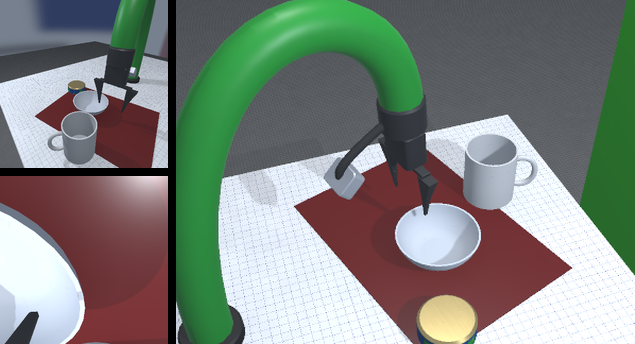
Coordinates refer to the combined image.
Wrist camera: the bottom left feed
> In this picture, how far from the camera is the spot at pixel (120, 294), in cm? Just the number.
19.0
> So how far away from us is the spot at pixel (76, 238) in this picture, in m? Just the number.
0.164
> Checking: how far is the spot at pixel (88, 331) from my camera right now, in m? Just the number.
0.226
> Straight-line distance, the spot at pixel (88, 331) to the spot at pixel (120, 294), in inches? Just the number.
2.5
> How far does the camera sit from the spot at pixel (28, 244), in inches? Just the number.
6.6
